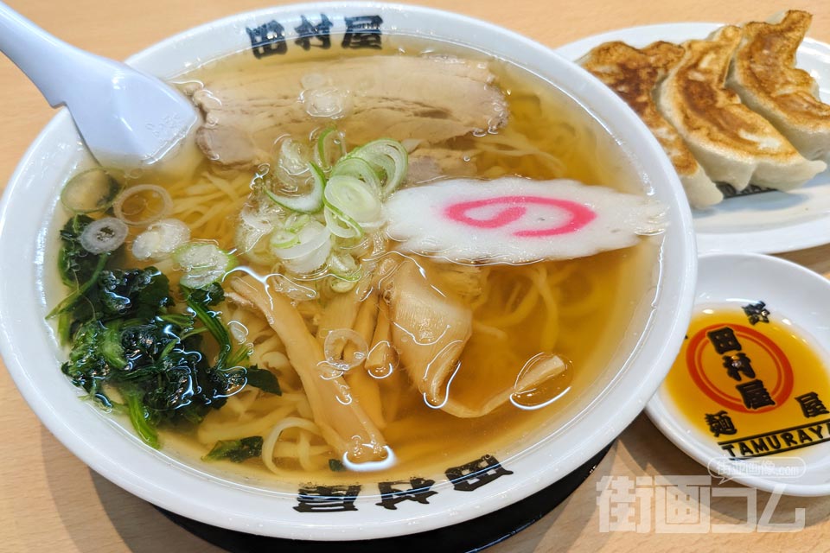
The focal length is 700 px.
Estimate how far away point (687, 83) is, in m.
0.279
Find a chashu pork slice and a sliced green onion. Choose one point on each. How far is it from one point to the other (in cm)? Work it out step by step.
Chashu pork slice: at (344, 102), depth ≈ 24.6 cm
Sliced green onion: at (202, 263), depth ≈ 20.6 cm
Gap in the image plane ≈ 6.9 cm
Depth gap = 24.6 - 20.6 = 4.0 cm
Straight-line distance = √(gap in the image plane² + depth gap²) = √(6.9² + 4.0²) = 8.0 cm
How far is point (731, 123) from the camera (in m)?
0.271
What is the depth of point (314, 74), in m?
0.250
